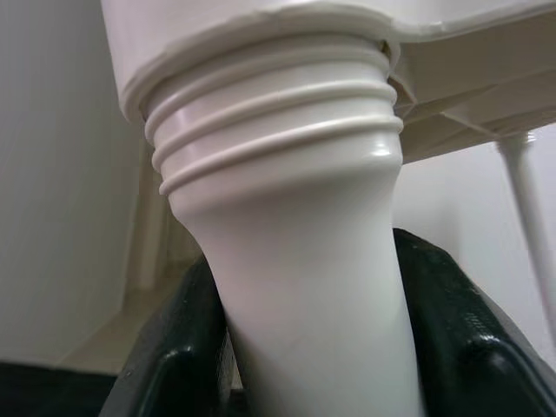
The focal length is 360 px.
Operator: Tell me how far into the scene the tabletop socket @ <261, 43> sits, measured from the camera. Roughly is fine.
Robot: 5 cm
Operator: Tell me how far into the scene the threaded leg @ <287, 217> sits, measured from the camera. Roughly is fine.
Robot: 6 cm
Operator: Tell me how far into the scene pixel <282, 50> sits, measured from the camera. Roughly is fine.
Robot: 5 cm
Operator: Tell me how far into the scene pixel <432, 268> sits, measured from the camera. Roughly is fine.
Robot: 7 cm
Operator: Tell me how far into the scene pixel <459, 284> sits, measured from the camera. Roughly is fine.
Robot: 6 cm
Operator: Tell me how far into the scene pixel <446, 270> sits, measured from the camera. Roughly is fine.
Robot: 7 cm
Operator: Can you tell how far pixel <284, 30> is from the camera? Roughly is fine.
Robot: 5 cm
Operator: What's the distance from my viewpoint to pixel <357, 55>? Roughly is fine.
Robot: 6 cm
